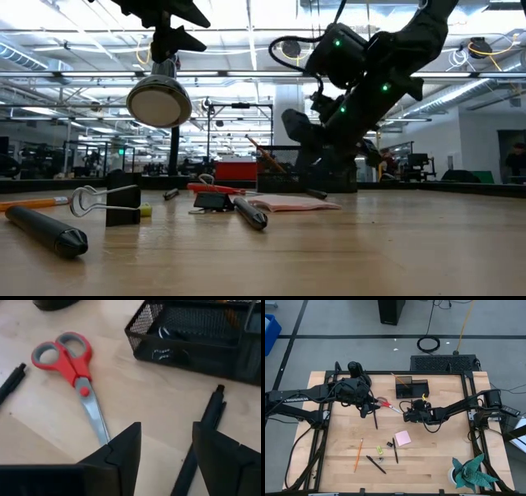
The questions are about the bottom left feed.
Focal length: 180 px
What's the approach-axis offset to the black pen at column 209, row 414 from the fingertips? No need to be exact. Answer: Approximately 3 cm
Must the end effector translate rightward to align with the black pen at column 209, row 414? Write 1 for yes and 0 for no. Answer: 1
